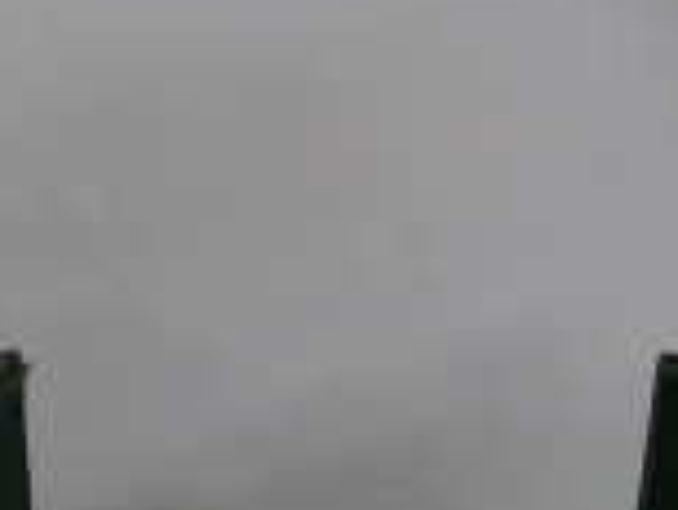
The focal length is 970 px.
**How distant is the spot at (x=64, y=339) from the spot at (x=81, y=467)? Measure in centimetres.**
Looks like 1.9 centimeters.

**How distant is the spot at (x=560, y=348) from the spot at (x=108, y=6)? Measure in centimetres.**
Looks like 9.0 centimeters.

**How distant is the spot at (x=37, y=95) from the spot at (x=409, y=405)? Measure in centimetres.**
Looks like 7.5 centimeters.

**quick q: the spot at (x=356, y=454) under 8 centimeters from the cam? Answer yes or no.**
No.

**Depth check: which is nearer the camera, the spot at (x=108, y=6) or the spot at (x=409, y=405)?**
The spot at (x=409, y=405) is the nearer one.

**How far off is the spot at (x=81, y=467) from whoever took this picture? Measure in centimetres.**
It's 12.2 centimeters away.

**Camera-to-spot at (x=560, y=348) range? Measure in centimetres.**
Roughly 13.9 centimeters.

**Depth estimate for the spot at (x=64, y=339), please. Measure in centimetres.**
13.0 centimeters, roughly.

